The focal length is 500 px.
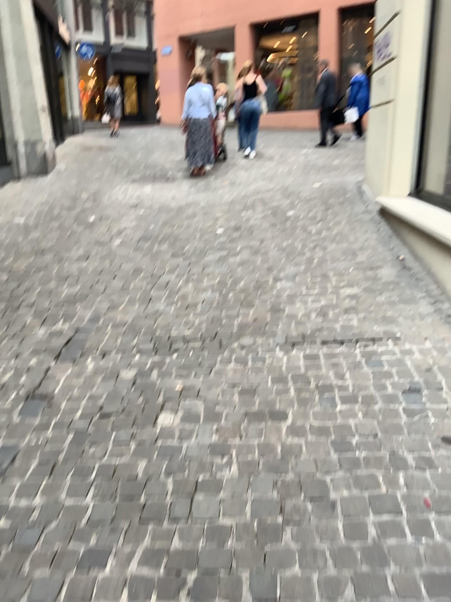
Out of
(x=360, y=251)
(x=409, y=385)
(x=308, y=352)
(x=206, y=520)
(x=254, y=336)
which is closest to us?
(x=206, y=520)

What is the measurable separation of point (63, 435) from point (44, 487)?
0.33 metres

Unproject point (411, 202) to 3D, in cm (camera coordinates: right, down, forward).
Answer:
(154, -82, 417)

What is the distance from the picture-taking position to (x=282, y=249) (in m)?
4.43

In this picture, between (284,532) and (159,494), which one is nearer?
(284,532)

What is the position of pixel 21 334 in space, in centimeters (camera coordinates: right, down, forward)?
(-130, 21, 321)

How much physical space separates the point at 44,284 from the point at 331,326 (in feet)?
7.47

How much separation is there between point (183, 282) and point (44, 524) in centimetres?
234

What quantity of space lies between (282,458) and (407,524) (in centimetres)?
51

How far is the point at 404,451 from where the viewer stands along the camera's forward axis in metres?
1.97

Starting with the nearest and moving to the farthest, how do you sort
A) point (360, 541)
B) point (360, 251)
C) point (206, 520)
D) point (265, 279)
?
point (360, 541), point (206, 520), point (265, 279), point (360, 251)

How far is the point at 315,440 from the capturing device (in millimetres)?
2078

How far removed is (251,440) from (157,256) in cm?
253

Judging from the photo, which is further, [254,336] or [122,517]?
[254,336]

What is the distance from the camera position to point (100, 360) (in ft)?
9.36

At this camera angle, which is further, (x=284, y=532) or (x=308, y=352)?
(x=308, y=352)

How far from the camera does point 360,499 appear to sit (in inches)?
69.6

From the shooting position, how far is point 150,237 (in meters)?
4.75

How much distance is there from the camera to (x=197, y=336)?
3.03 m

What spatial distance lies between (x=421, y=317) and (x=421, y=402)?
920mm

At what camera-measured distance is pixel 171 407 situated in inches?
93.3

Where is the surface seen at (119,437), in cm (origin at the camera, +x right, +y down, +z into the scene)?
(-45, 59, 218)

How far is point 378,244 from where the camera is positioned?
435 centimetres
